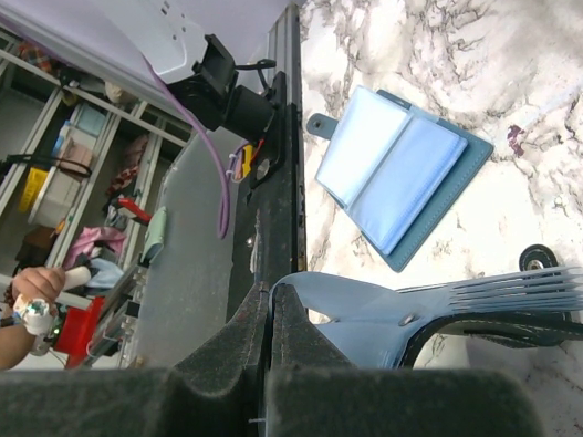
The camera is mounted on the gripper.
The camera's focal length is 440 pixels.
Work out which of point [455, 197] and point [315, 350] is closer to the camera.
Answer:
Point [315, 350]
Is point [460, 225] more remote from the camera than point [235, 138]? Yes or no?
Answer:
No
When you look at this photo, can you tell me which of the two, point [289, 225] or point [139, 331], is positioned farther away from the camera that took it?
Answer:
Point [139, 331]
Where along the depth axis is point [531, 82], counting from the camera?
Answer:
~26.9cm
